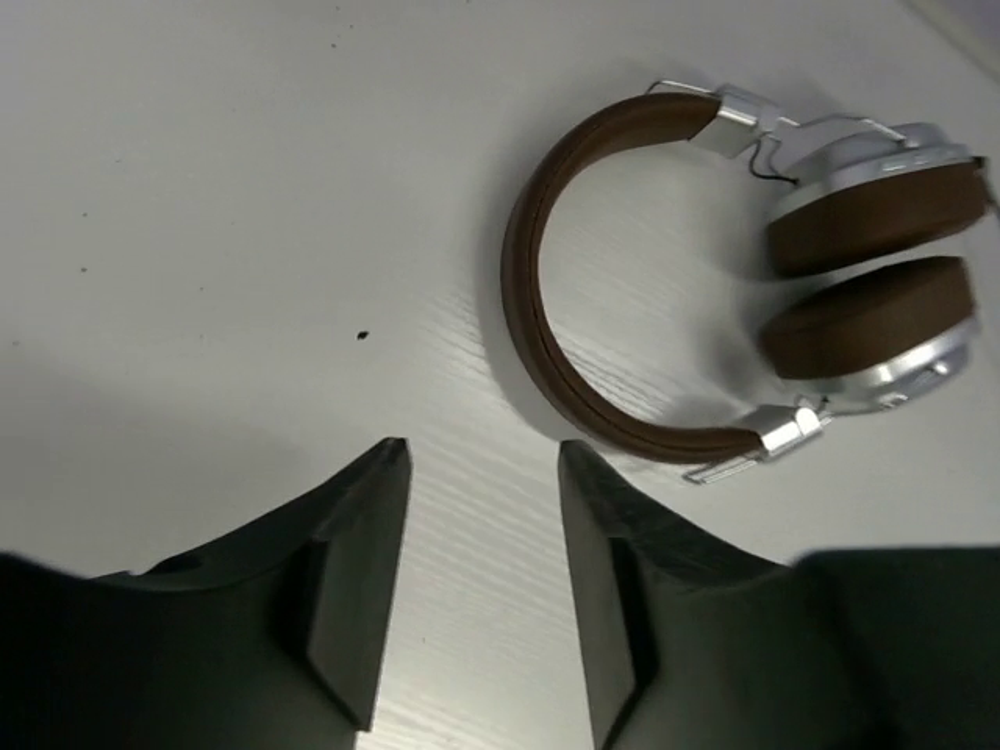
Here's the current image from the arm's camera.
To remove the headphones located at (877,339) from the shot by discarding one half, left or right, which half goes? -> right
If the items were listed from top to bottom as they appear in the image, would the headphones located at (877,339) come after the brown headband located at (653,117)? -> yes
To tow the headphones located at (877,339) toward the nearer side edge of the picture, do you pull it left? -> no
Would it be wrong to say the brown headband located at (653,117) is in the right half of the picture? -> no
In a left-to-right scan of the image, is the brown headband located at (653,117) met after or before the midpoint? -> after
